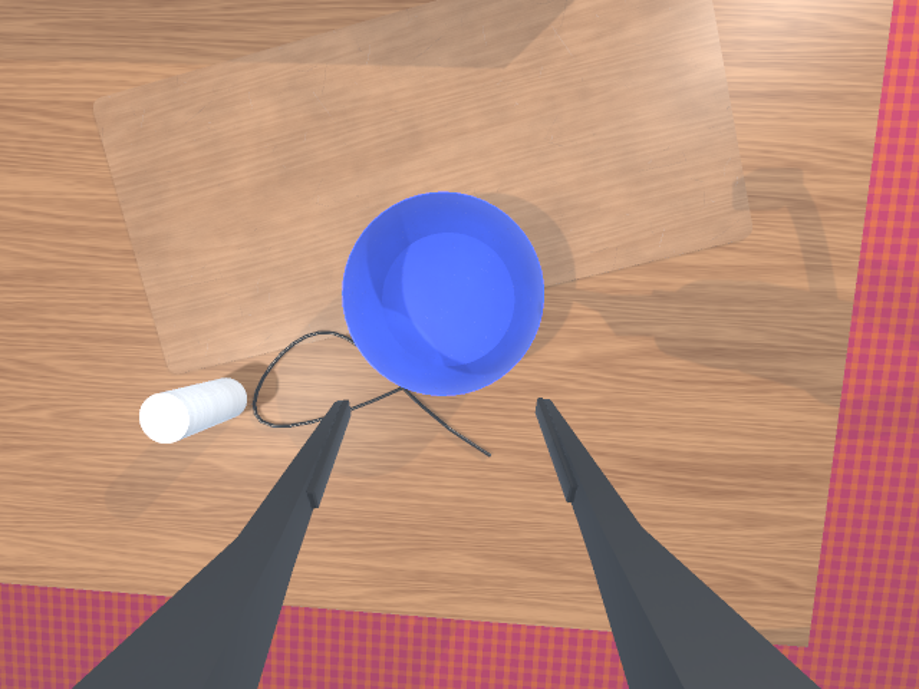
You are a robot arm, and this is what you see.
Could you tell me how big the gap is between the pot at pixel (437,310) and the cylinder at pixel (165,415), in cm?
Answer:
15 cm.
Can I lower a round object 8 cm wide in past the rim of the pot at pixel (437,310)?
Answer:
Yes.
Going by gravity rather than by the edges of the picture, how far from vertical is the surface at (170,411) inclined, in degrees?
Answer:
90 degrees.
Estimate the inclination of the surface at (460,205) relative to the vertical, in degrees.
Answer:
7 degrees.
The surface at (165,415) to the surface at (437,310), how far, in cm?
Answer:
25 cm.
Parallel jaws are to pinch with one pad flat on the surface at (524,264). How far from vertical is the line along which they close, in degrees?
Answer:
78 degrees.
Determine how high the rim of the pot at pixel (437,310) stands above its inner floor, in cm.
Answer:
7 cm.
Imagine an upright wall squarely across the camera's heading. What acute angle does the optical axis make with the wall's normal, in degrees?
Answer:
85 degrees.
